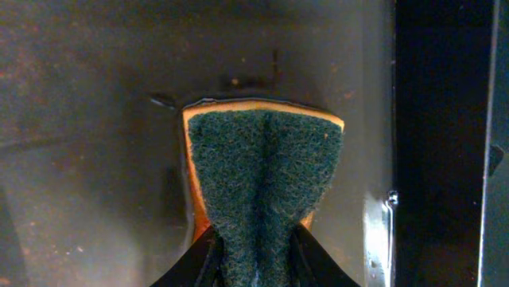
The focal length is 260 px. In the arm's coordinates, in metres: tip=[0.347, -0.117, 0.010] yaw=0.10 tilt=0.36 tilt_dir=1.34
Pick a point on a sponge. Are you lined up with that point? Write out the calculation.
Sponge: at (266, 167)
Going straight down, the gripper lands at: (254, 235)
Error right in the image ≈ 0.004 m
Error up in the image ≈ 0.027 m
Image right, in the arm's axes = (cos(yaw), sin(yaw)) = (cos(0.10), sin(0.10)) = (0.995, 0.100)
Image up, in the arm's axes = (-sin(yaw), cos(yaw)) = (-0.100, 0.995)
Move = error right × image right + error up × image up = 0.004 × (0.995, 0.100) + 0.027 × (-0.100, 0.995) = (0.001, 0.027) m
Goal = tip + move = (0.347, -0.117) + (0.001, 0.027) = (0.348, -0.090) m
Distance to move = √(0.001² + 0.027²) = 0.027 m
Lined up (within 0.02 m)? 0.027 ≥ 0.02, so no
